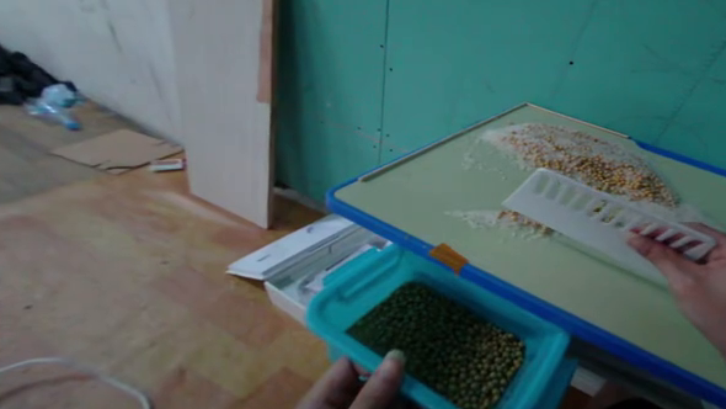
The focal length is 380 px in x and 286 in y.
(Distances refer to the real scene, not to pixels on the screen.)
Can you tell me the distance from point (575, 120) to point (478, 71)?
0.23 m

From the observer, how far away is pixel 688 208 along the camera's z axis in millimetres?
374

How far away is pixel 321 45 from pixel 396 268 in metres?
0.81

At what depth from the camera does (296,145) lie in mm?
1385

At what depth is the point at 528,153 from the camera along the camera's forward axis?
479mm

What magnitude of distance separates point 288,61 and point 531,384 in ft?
3.65

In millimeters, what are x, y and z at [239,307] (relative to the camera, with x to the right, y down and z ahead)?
(-277, 334, 1229)

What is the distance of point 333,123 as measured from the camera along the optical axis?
46.15 inches

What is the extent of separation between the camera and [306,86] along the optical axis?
113.3 cm

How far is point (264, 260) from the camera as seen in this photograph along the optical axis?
126.2 centimetres

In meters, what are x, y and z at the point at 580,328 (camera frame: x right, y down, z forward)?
(0.168, 0.134, 0.290)

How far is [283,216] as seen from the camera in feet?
4.64

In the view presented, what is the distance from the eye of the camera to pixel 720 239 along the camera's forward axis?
7.68 inches

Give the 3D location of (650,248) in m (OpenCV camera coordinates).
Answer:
(0.202, 0.048, 0.238)

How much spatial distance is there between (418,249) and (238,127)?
0.99 metres

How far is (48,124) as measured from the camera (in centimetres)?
202.5
